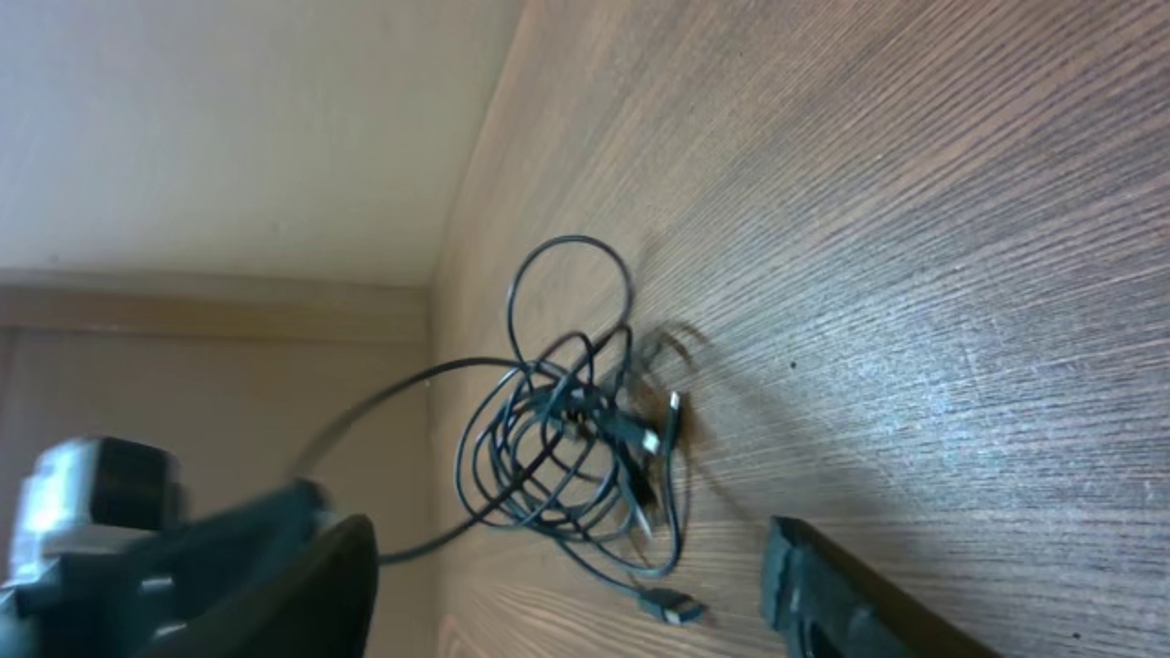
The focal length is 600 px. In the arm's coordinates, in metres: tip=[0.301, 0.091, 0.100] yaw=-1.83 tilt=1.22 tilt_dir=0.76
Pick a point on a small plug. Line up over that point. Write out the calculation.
Small plug: at (664, 604)
Where the gripper would land: (1021, 494)
Offset right in the image ≈ -0.164 m
Offset up in the image ≈ -0.080 m
Image right, in the arm's axes = (cos(yaw), sin(yaw)) = (cos(-1.83), sin(-1.83)) = (-0.256, -0.967)
Image up, in the arm's axes = (-sin(yaw), cos(yaw)) = (0.967, -0.256)
Move = offset right × image right + offset up × image up = -0.164 × (-0.256, -0.967) + (-0.080) × (0.967, -0.256) = (-0.035, 0.179) m
New position = tip + move = (0.301, 0.091) + (-0.035, 0.179) = (0.266, 0.270) m
Distance to move = √((-0.035)² + 0.179²) = 0.182 m
Lined up to begin with (within 0.02 m)? 0.182 ≥ 0.02, so no
